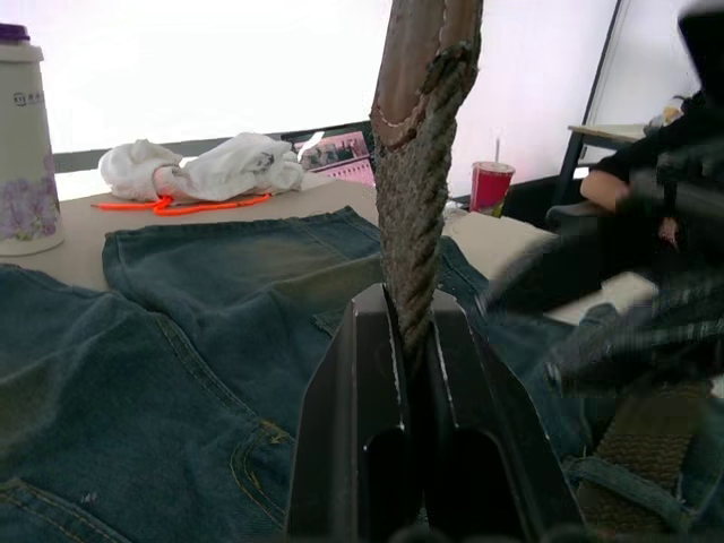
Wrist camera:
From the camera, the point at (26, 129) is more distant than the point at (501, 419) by 0.309 m.
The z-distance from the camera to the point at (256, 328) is 0.305 m.
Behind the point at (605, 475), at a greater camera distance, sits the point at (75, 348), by 0.057 m.
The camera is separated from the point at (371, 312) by 0.075 m.
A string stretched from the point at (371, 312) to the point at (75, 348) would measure 0.256 m.
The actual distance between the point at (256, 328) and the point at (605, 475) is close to 0.218 m.
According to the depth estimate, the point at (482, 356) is 0.068 m from the camera.
